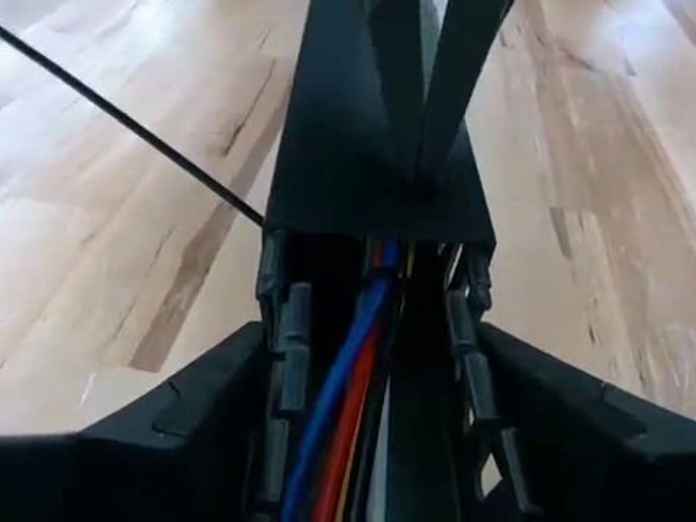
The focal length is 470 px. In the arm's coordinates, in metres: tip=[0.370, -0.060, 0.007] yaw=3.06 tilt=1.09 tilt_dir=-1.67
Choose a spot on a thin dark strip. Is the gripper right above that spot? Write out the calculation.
Thin dark strip: pixel (47, 64)
Spot straight below the gripper: (373, 347)
Gap right in the image ≈ -0.155 m
Gap up in the image ≈ 0.176 m
Image right, in the arm's axes = (cos(yaw), sin(yaw)) = (cos(3.06), sin(3.06)) = (-0.997, 0.082)
Image up, in the arm's axes = (-sin(yaw), cos(yaw)) = (-0.082, -0.997)
Move = gap right × image right + gap up × image up = -0.155 × (-0.997, 0.082) + 0.176 × (-0.082, -0.997) = (0.140, -0.188) m
Goal = tip + move = (0.370, -0.060) + (0.140, -0.188) = (0.510, -0.248) m
Distance to move = √(0.140² + (-0.188)²) = 0.234 m
Lined up (within 0.02 m)? 0.234 ≥ 0.02, so no
